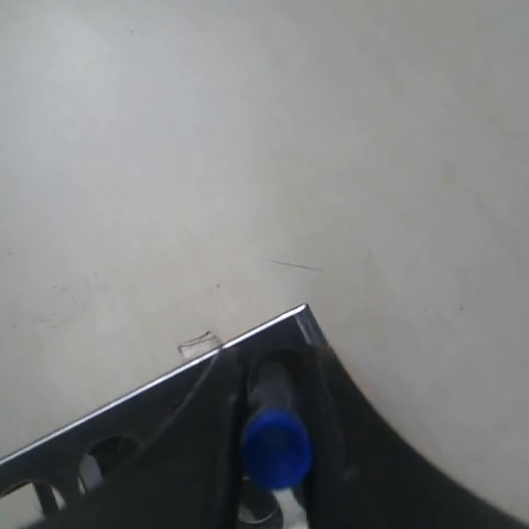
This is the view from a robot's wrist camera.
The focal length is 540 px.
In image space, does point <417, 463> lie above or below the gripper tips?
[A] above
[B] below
B
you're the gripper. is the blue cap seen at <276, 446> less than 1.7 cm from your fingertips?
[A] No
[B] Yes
A
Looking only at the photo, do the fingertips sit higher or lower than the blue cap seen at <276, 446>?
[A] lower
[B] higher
B
